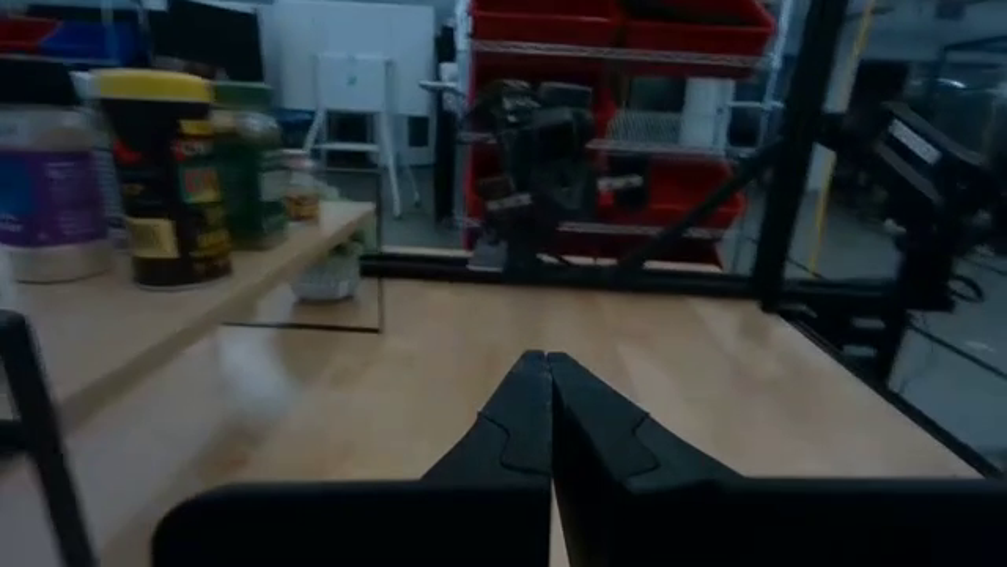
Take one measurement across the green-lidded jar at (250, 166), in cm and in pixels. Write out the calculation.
True size ~ 10.6 cm
Endpoints: (241, 83), (259, 247)
Size in the image = sqrt((259 - 241)**2 + (247 - 83)**2) = 165 px
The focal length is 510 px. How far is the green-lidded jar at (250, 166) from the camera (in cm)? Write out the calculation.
Distance from the camera = focal length * true size / size in the image = 510 * 10.6 / 165 = 32.8 cm
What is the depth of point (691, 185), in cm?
209.4
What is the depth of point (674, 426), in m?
0.438
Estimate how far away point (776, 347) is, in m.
0.605
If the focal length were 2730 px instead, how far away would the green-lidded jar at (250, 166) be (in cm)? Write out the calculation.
Distance from the camera = focal length * true size / size in the image = 2730 * 10.6 / 165 = 175.4 cm
